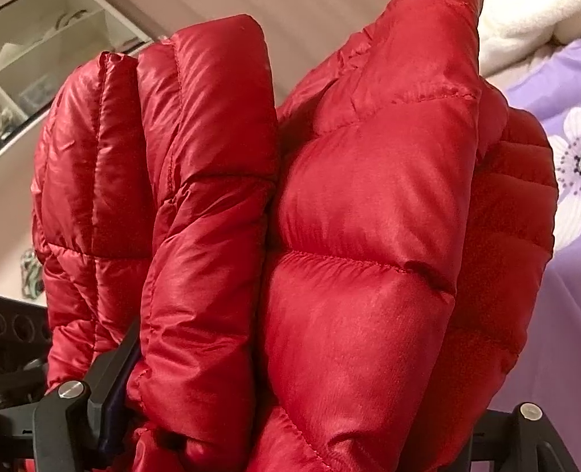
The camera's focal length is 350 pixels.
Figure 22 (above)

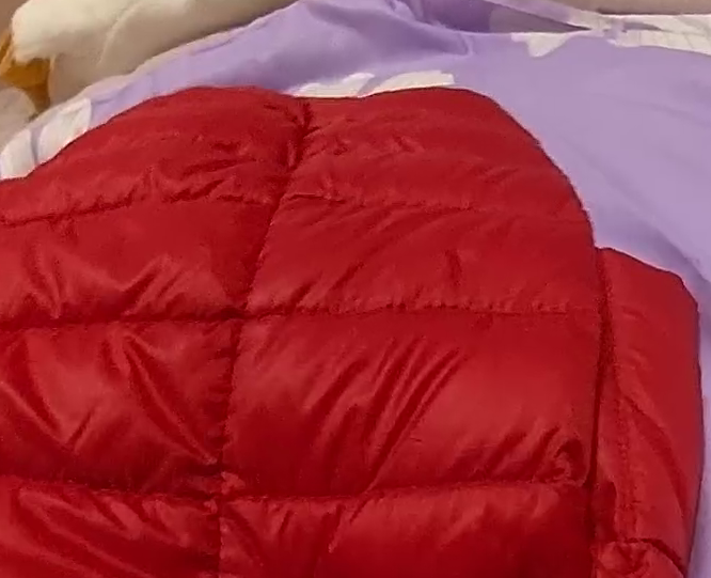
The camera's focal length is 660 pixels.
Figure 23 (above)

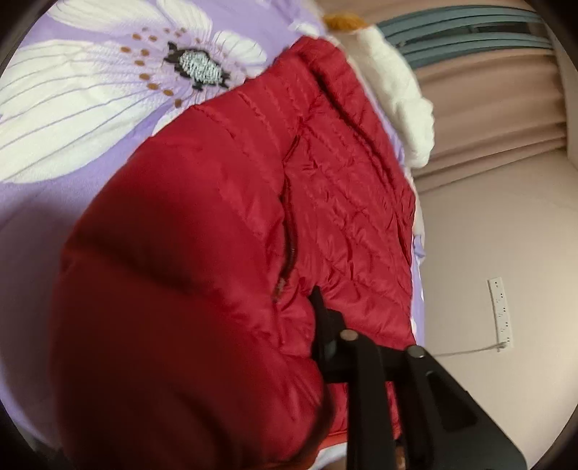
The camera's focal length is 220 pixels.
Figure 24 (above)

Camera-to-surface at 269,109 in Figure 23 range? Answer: 19.2 cm
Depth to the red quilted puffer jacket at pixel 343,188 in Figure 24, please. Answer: 19.1 cm
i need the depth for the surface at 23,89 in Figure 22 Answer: 118.5 cm
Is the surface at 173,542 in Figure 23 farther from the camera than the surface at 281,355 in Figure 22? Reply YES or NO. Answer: YES
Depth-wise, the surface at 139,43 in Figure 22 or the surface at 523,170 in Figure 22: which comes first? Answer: the surface at 523,170 in Figure 22
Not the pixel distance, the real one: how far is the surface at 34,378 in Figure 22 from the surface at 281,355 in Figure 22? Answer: 13.2 cm
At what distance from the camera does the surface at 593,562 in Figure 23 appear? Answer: 9.9 cm
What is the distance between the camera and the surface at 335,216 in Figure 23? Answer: 14.7 cm
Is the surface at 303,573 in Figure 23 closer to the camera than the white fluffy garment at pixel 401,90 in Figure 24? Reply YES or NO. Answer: YES
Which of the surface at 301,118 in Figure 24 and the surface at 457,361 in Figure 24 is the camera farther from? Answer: the surface at 457,361 in Figure 24
